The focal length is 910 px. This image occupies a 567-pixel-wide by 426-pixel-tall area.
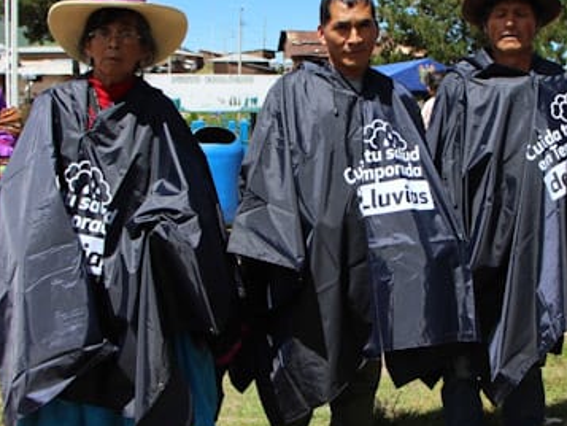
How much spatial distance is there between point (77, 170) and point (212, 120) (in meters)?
18.5

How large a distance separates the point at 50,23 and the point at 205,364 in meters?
1.37

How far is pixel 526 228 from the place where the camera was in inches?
137

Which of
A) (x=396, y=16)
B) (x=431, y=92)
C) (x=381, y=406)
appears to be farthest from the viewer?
(x=396, y=16)

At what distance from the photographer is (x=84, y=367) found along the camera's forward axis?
118 inches

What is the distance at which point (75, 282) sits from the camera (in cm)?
304

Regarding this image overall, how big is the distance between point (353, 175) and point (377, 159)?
121mm

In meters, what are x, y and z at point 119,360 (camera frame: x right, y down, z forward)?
(-0.55, 0.50, 3.14)

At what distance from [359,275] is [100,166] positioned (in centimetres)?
100

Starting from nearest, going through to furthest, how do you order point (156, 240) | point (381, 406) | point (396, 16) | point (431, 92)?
point (156, 240) → point (381, 406) → point (431, 92) → point (396, 16)

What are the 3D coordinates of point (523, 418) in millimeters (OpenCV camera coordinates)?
(1013, 870, 3767)

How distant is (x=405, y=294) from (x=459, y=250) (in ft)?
0.94

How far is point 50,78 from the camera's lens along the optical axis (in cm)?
4212

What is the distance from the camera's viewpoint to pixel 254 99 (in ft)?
82.9

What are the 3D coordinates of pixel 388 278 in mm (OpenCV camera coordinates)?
(390, 245, 3362)

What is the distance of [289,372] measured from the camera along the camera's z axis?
3391mm

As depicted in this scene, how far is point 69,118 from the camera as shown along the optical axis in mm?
3244

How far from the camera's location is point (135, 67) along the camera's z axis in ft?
11.3

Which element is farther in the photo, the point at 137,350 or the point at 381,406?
the point at 381,406

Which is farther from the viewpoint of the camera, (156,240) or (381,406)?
(381,406)

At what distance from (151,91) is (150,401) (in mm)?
1124

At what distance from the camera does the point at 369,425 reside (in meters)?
3.86

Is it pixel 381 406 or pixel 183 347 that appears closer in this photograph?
pixel 183 347
